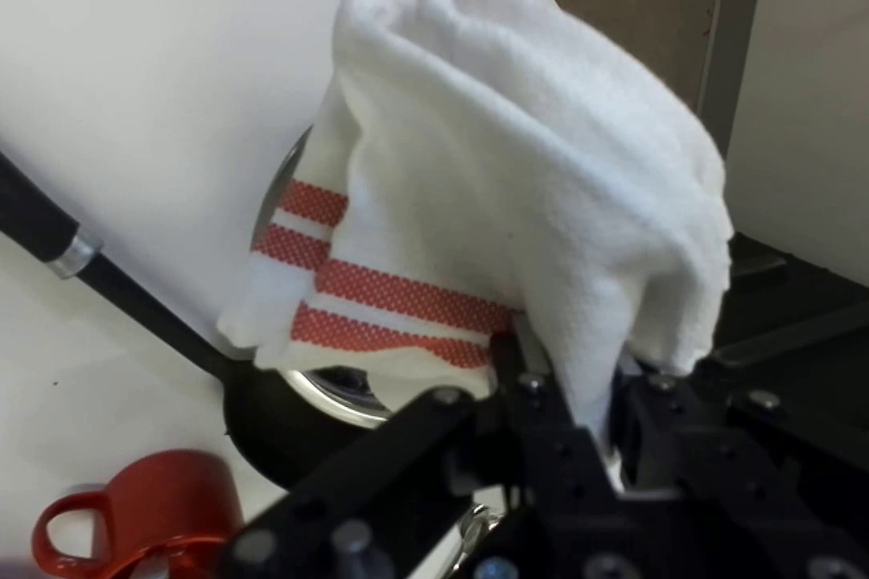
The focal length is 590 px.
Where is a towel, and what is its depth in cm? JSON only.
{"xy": [504, 191], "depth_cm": 13.8}
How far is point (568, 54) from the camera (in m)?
0.139
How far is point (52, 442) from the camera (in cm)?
33.1
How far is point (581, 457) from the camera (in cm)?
9.7
